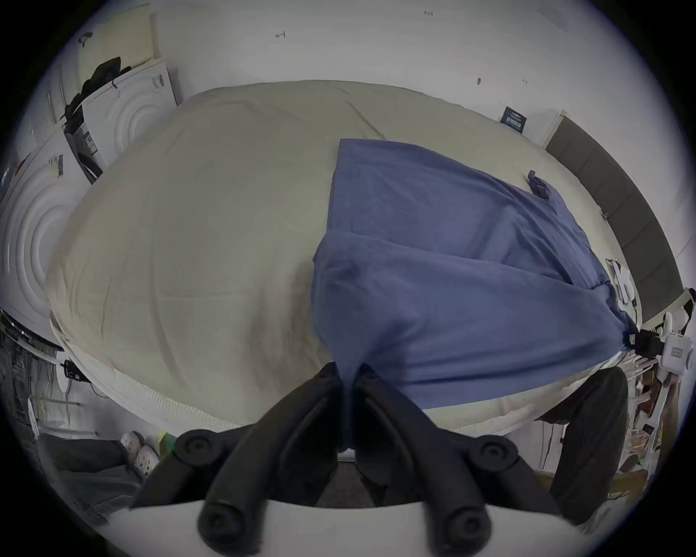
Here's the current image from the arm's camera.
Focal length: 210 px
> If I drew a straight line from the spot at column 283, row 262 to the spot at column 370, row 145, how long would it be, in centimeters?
21.1 centimeters
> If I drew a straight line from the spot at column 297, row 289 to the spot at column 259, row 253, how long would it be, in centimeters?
5.1 centimeters
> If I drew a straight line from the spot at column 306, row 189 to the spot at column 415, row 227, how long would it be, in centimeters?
12.9 centimeters
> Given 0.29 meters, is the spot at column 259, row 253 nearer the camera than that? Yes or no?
yes
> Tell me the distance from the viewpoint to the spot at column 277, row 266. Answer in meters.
0.178 meters
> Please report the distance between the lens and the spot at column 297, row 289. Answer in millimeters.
175 millimeters
